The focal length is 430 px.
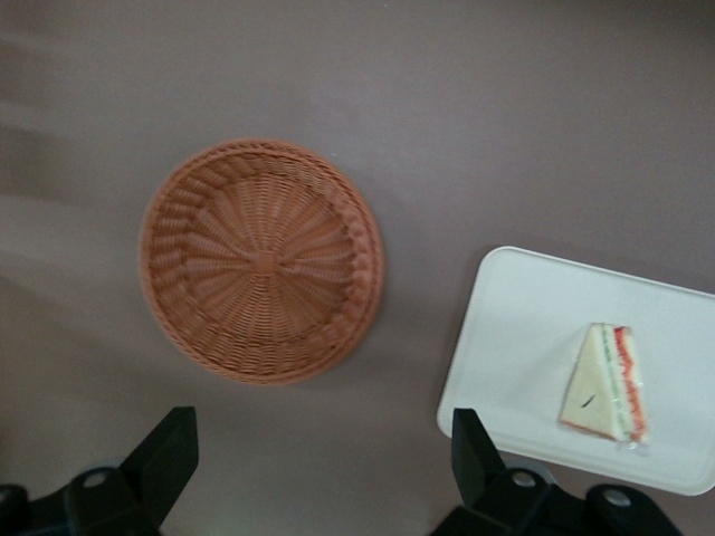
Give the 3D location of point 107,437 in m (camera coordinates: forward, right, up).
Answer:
(0.617, -0.362, -0.234)

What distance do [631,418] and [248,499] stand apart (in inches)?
20.02

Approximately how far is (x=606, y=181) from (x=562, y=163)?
0.057 m

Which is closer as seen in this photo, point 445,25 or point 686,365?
point 445,25

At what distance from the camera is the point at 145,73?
1.754 ft

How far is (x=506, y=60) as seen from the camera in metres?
0.508

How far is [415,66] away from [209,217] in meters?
0.312

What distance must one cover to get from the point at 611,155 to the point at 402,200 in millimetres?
256

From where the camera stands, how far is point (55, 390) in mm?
610

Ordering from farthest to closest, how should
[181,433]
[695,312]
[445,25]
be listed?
[695,312] > [445,25] > [181,433]

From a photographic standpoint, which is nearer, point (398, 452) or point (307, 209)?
point (307, 209)

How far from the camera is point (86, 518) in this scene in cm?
9.0

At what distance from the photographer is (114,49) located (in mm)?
533

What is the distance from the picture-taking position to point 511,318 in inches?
21.79

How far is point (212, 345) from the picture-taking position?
549mm

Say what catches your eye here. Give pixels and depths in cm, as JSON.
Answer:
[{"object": "sandwich", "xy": [603, 382], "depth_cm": 50.8}, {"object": "tray", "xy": [525, 346], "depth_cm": 55.8}, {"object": "basket", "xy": [258, 258], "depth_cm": 55.1}]

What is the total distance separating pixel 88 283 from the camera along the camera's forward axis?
1.911 feet

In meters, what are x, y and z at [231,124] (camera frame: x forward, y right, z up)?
(0.538, -0.161, 0.186)
